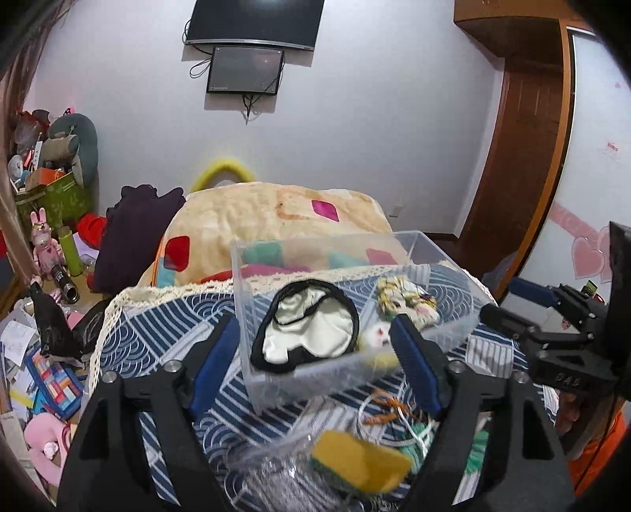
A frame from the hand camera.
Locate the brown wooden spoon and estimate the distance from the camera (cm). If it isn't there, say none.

none

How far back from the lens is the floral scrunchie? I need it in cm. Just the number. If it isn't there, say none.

29

